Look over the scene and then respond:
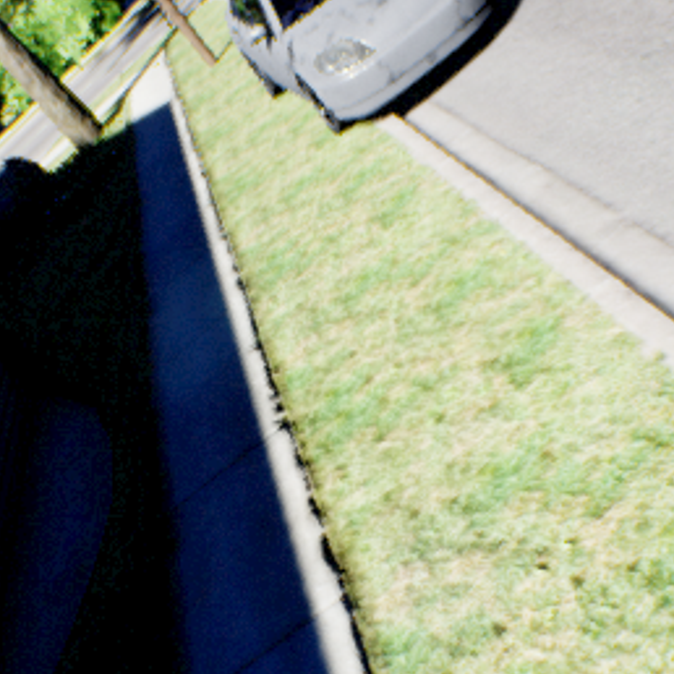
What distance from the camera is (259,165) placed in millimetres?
10185

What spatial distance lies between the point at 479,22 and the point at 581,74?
5.72 feet

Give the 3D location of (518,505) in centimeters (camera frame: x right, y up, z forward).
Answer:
(85, -81, 391)

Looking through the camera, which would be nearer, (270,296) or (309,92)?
(270,296)

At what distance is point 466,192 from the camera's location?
6.47m

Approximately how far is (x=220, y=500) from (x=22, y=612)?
4.35 meters

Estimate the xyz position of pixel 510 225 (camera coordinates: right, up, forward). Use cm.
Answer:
(114, 70, 573)

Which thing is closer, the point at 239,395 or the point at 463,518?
the point at 463,518

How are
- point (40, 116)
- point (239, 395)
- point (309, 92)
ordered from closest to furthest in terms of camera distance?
1. point (239, 395)
2. point (309, 92)
3. point (40, 116)

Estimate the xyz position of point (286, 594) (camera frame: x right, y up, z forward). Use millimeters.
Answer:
(-286, -1433, 4465)

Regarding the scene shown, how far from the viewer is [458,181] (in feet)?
21.9

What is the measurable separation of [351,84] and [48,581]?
5945 millimetres

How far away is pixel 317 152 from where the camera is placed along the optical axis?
921 centimetres

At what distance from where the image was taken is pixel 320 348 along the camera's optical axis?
6166 millimetres

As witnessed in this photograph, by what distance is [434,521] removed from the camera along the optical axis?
4167 millimetres

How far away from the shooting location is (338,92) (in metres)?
8.33

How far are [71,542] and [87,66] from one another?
89.0ft

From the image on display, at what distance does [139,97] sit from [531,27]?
13071 millimetres

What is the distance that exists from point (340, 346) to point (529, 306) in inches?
59.9

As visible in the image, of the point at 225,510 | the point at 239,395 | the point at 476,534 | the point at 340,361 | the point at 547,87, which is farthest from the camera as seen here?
the point at 547,87

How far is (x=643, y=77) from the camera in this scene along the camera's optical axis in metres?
6.27

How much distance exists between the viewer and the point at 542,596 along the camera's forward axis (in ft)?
11.3

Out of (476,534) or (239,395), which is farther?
(239,395)
